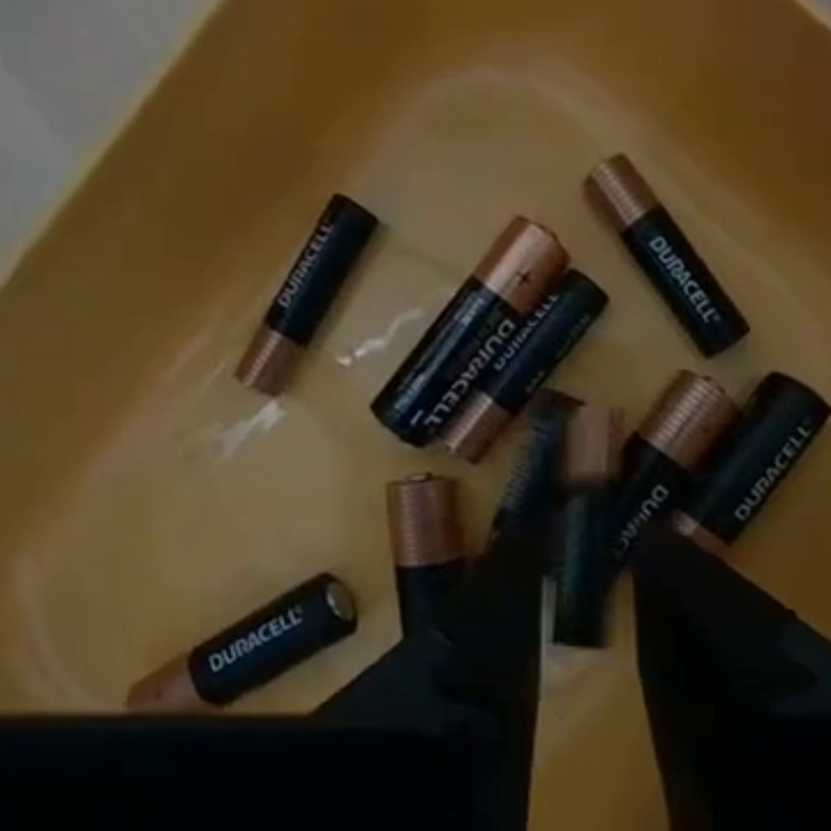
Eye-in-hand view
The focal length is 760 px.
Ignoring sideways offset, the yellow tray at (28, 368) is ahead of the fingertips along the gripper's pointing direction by 3.1 cm.
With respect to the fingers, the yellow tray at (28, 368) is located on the left.
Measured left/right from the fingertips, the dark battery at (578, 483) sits 0.5 cm right.
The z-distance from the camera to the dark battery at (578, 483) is 14.2 cm.
